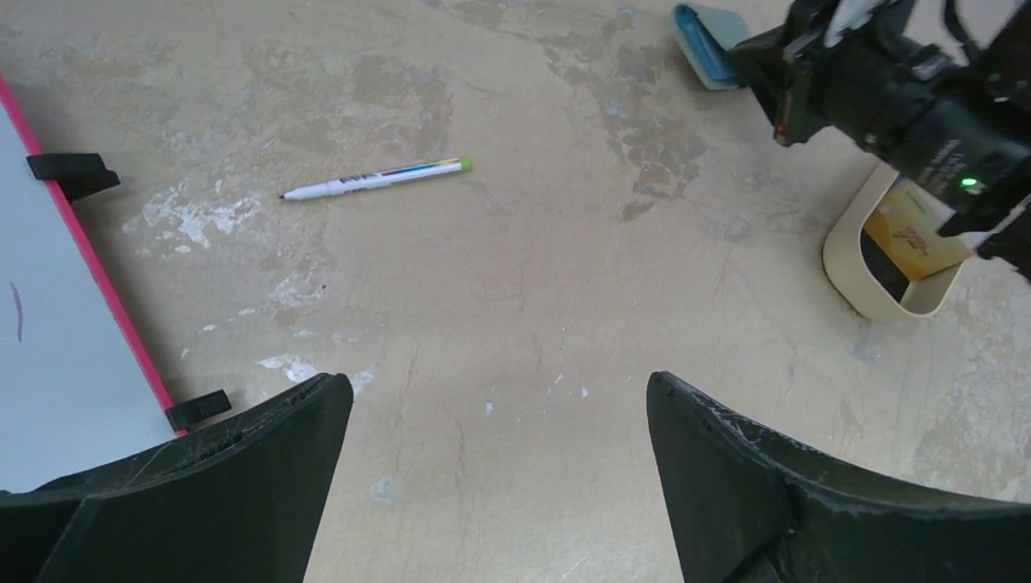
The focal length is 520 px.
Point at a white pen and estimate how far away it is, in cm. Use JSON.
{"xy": [377, 180], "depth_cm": 35.9}
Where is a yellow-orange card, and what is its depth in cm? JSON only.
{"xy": [912, 231], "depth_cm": 45.9}
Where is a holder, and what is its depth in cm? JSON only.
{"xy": [711, 30], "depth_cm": 41.6}
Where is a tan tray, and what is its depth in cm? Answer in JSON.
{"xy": [851, 261], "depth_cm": 43.2}
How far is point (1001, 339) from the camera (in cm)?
51.2
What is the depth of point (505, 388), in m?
0.363
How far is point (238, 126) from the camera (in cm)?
34.7
